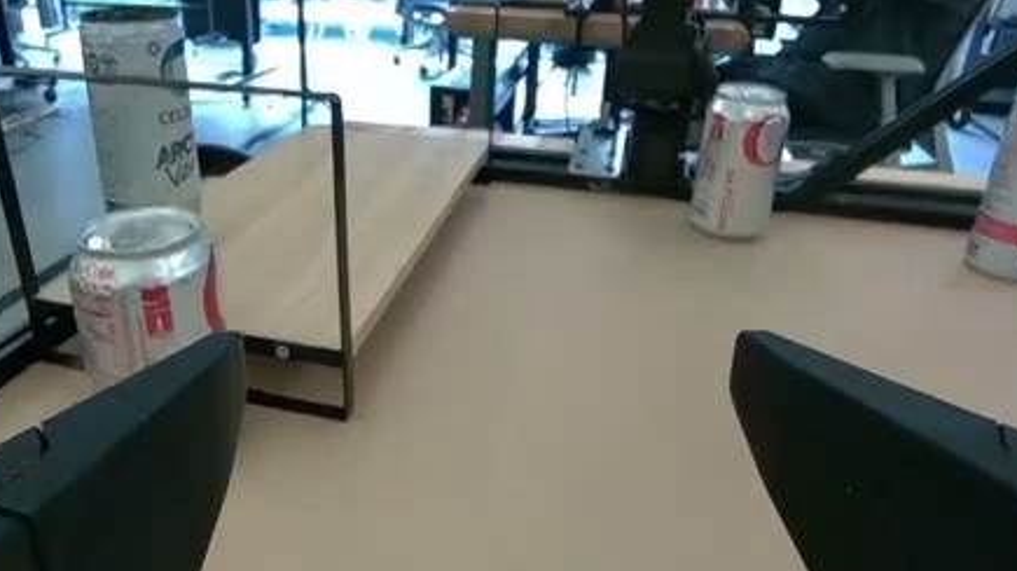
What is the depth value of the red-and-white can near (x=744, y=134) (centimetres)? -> 63.4 centimetres
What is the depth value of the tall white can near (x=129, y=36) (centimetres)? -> 42.6 centimetres
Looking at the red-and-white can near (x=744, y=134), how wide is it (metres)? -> 0.065 metres
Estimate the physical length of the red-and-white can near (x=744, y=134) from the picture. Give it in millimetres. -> 131 millimetres
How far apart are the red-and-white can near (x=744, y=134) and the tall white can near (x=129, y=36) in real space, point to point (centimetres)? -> 48.5 centimetres
